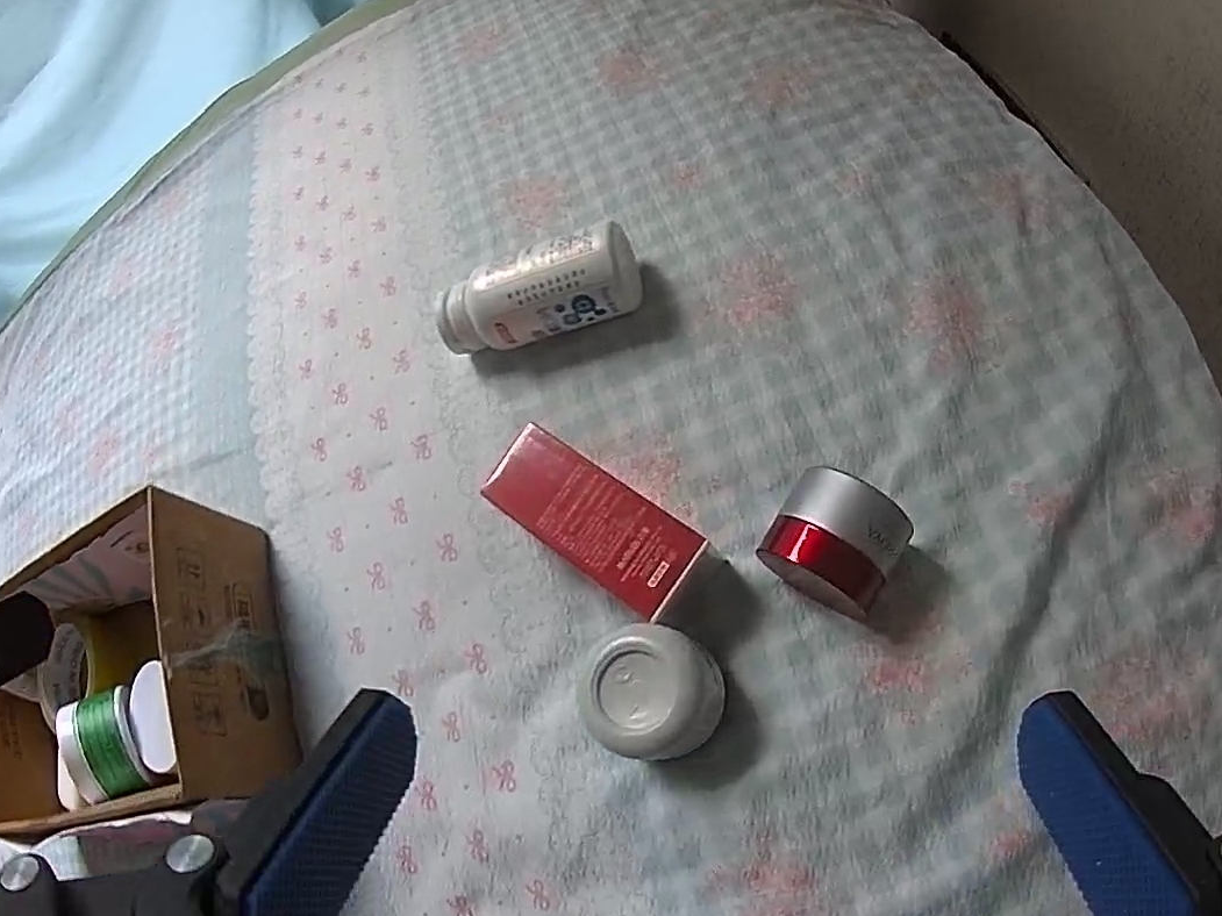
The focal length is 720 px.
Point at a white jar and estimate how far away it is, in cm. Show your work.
Location: (648, 694)
Edge pixels: (636, 758), (674, 629)
Apparent size = sqrt((674 - 636)**2 + (758 - 629)**2) = 134 px
Physical size ~ 5.4 cm
Depth = focal length * physical size / apparent size = 720 * 5.4 / 134 = 29.0 cm
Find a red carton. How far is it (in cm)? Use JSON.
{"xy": [607, 534], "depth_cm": 29.8}
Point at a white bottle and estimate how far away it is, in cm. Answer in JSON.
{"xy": [544, 300], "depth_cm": 33.9}
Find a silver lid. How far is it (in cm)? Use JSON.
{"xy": [845, 506], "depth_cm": 27.1}
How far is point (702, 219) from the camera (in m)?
0.373
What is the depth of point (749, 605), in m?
0.313
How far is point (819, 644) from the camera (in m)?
0.299
